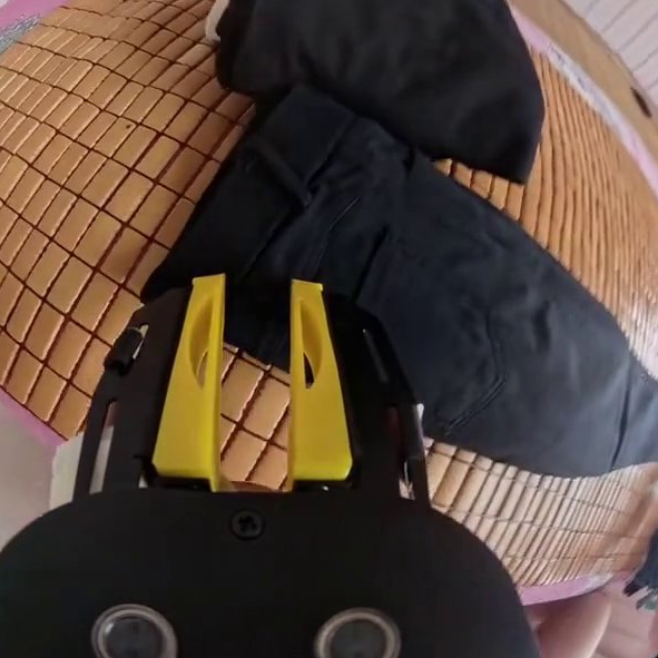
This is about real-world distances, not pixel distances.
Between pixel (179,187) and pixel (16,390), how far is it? 18.5 centimeters
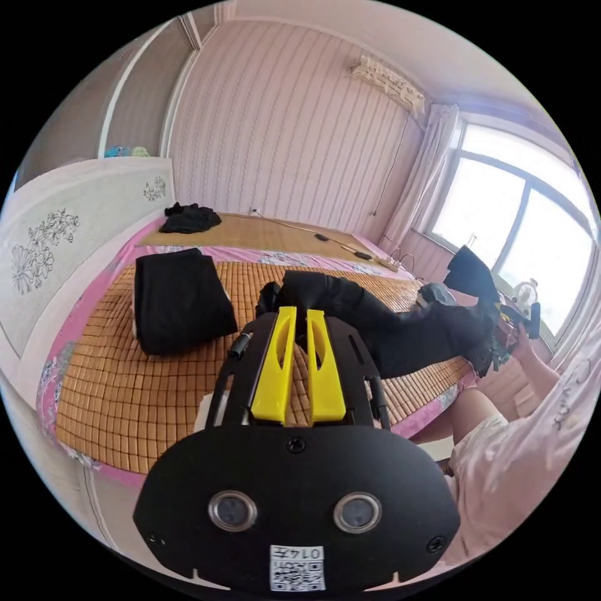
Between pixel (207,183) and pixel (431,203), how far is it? 225.1 centimeters
